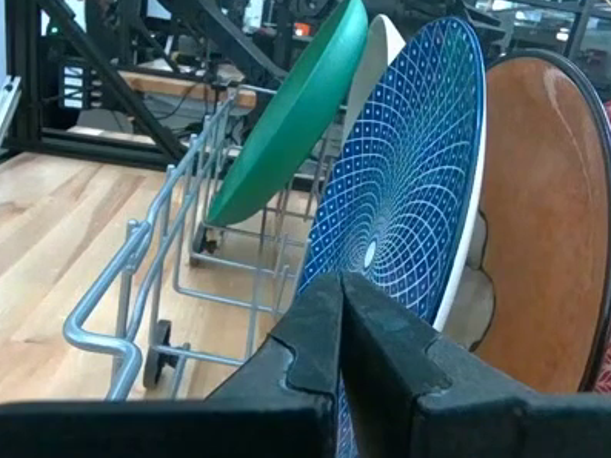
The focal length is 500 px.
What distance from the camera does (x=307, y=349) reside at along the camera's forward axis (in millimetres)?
72

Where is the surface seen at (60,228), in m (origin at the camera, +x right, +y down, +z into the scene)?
(-0.255, -0.001, 0.523)

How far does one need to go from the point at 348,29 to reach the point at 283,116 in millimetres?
83

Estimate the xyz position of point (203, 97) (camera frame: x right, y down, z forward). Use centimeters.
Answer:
(-40.4, -52.6, 198.2)

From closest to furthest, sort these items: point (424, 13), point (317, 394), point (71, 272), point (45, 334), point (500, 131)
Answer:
point (317, 394), point (500, 131), point (45, 334), point (71, 272), point (424, 13)

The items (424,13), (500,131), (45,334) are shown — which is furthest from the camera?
(424,13)

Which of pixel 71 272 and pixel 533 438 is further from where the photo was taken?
pixel 71 272

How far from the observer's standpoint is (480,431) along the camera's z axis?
43 mm

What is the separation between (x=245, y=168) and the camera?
41.2 centimetres

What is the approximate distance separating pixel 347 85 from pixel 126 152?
1.571 feet

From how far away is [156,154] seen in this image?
77.3 cm

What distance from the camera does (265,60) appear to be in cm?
72.2

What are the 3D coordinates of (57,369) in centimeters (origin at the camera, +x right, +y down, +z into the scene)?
(-16.2, 9.2, 33.1)

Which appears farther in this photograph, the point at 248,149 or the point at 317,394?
the point at 248,149

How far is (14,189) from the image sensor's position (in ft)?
1.967

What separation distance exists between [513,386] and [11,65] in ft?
2.581

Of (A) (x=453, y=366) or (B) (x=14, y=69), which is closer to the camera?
(A) (x=453, y=366)

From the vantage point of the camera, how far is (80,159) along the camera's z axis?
750 mm

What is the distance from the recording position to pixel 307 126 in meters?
0.377

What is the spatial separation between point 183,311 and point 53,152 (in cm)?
46.1

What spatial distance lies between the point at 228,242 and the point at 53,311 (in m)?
0.207

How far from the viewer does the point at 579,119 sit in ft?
0.567

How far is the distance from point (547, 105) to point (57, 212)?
0.521 meters
